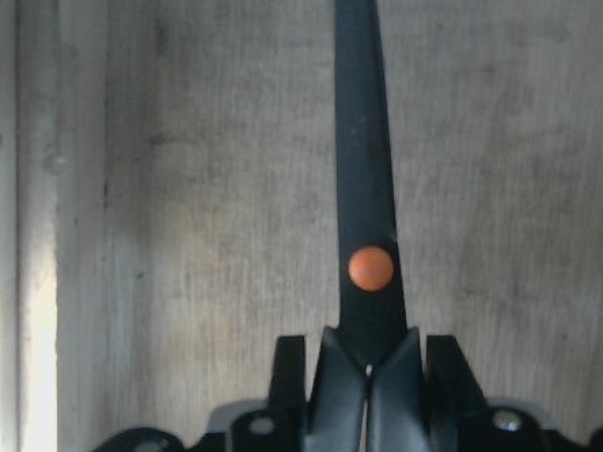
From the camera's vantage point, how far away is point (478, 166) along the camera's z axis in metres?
0.191

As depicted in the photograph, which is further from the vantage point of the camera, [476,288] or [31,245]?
[476,288]

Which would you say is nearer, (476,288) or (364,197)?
(364,197)

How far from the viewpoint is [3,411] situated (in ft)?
0.501

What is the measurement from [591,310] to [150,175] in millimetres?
143

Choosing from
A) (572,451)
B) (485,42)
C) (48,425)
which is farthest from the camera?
(485,42)

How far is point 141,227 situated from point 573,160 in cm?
13.3

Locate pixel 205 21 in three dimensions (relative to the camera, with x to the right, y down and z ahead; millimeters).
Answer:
(-28, -60, 187)

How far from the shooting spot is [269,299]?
19.8 centimetres

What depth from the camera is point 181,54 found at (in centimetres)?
18.8

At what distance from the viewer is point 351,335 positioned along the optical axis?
0.475ft

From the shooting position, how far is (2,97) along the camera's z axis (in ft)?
0.481

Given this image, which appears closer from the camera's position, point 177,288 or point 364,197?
point 364,197

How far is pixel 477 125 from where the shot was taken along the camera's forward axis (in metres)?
0.190

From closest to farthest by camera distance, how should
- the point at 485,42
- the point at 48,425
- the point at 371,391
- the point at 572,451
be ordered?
the point at 572,451 → the point at 371,391 → the point at 48,425 → the point at 485,42

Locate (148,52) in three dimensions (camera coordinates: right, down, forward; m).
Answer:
(-0.045, -0.051, 0.188)

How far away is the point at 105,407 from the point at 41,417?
0.129ft

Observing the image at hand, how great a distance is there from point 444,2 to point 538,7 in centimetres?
2.8

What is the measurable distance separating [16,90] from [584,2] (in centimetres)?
15.8

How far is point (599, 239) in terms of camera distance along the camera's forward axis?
0.194 m

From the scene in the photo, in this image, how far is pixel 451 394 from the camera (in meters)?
0.121

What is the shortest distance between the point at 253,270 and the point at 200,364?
34mm

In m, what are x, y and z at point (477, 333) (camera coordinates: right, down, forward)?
(0.055, 0.034, 0.199)
